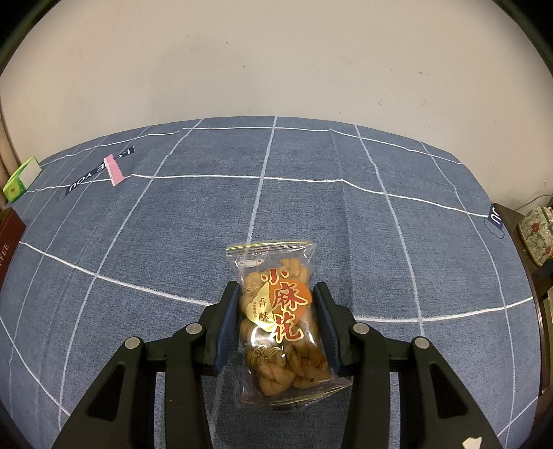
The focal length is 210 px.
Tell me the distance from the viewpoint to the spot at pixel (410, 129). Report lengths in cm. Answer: 27 centimeters
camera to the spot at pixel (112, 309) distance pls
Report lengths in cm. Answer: 11 centimeters
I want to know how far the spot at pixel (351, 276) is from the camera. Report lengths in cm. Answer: 13 centimeters
